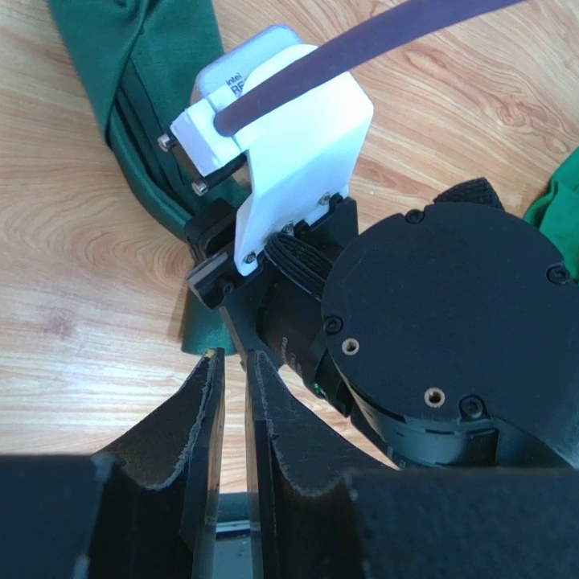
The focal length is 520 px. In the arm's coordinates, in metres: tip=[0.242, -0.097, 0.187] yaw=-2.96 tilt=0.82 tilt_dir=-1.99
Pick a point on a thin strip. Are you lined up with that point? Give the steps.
Thin strip: pixel (307, 75)
Going straight down, the gripper lands at: (74, 266)
Gap right in the picture ~ 0.015 m
Gap up in the picture ~ 0.077 m
Picture right, in the arm's axes = (cos(yaw), sin(yaw)) = (cos(-2.96), sin(-2.96)) = (-0.984, -0.181)
Picture up, in the arm's axes = (-sin(yaw), cos(yaw)) = (0.181, -0.984)
Move = gap right * picture right + gap up * picture up = 0.015 * (-0.984, -0.181) + 0.077 * (0.181, -0.984) = (-0.001, -0.078) m
Target = tip + move = (0.242, -0.097) + (-0.001, -0.078) = (0.241, -0.175) m
Length of the move = sqrt((-0.001)**2 + (-0.078)**2) = 0.078 m
Lined up (within 0.02 m)? 0.078 >= 0.02, so no
